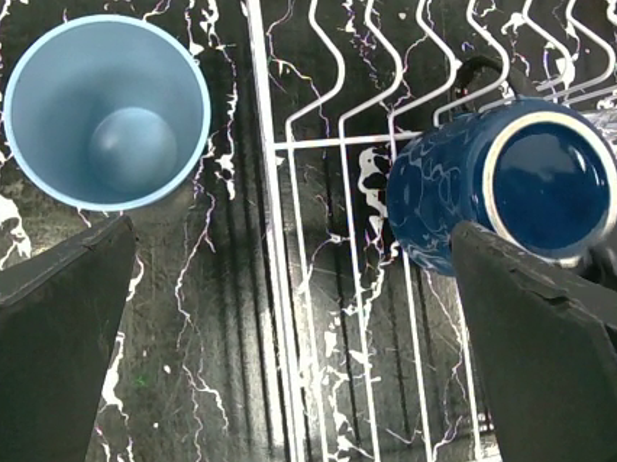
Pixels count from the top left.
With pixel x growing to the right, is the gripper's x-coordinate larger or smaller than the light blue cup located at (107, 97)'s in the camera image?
Larger
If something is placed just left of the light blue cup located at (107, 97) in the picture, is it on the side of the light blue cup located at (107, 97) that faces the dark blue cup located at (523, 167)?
No
